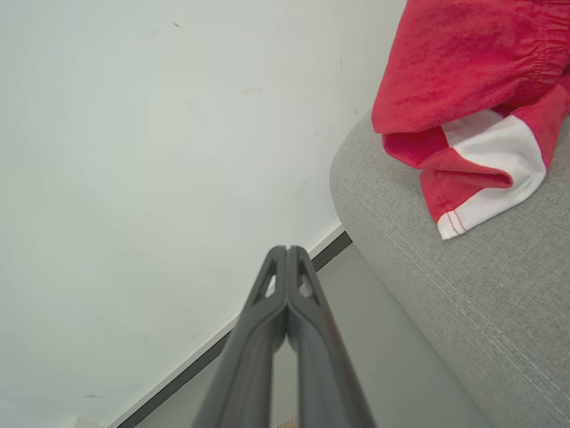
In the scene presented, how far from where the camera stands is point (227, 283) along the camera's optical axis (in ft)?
2.629

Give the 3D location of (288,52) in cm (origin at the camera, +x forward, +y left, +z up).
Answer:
(60.8, -0.5, 30.0)

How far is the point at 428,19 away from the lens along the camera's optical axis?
19.9cm

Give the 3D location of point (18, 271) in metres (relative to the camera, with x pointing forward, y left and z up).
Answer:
(0.689, 0.591, -0.126)

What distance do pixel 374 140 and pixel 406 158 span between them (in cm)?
13.4

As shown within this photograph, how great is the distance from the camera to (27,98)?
0.564 m

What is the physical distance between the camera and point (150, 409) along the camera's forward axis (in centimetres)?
93.1

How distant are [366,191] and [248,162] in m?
0.386

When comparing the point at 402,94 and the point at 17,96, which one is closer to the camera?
the point at 402,94

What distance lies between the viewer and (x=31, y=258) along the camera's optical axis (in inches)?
26.86

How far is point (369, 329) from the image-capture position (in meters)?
0.623

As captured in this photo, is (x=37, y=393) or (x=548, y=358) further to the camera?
(x=37, y=393)

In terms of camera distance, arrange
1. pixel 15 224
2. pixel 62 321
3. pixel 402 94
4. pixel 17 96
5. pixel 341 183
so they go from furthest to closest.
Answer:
pixel 62 321
pixel 15 224
pixel 17 96
pixel 341 183
pixel 402 94

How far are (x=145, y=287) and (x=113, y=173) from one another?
28.5cm

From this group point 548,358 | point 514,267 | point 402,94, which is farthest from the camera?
point 402,94

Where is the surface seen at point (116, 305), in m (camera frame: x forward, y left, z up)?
(0.769, 0.416, -0.225)

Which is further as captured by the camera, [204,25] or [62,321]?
[62,321]

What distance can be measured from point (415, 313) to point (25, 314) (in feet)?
2.886

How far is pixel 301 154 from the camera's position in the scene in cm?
69.5

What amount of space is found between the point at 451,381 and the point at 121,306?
732 mm

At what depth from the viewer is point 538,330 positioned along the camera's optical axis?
15.8cm

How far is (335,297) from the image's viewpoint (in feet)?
2.401

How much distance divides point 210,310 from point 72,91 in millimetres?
564
